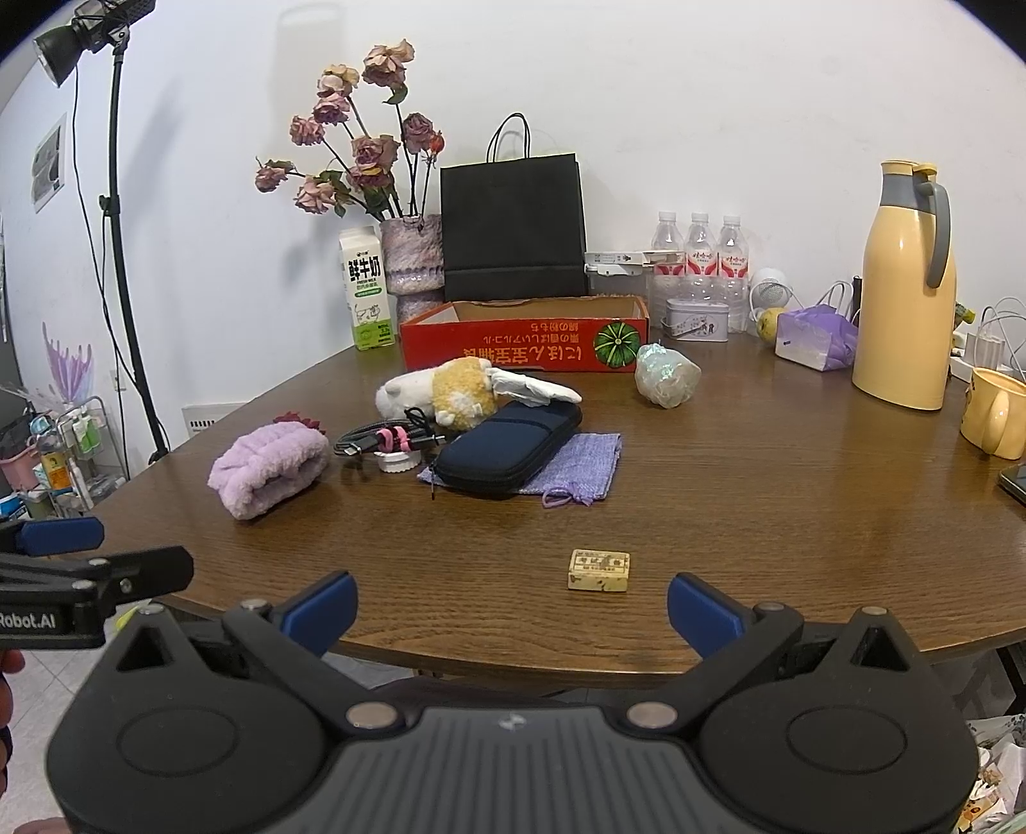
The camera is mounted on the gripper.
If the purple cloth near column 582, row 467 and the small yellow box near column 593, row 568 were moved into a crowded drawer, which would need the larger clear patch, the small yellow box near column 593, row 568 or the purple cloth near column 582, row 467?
the purple cloth
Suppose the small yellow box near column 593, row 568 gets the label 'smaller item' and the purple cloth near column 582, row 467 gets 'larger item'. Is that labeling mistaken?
no
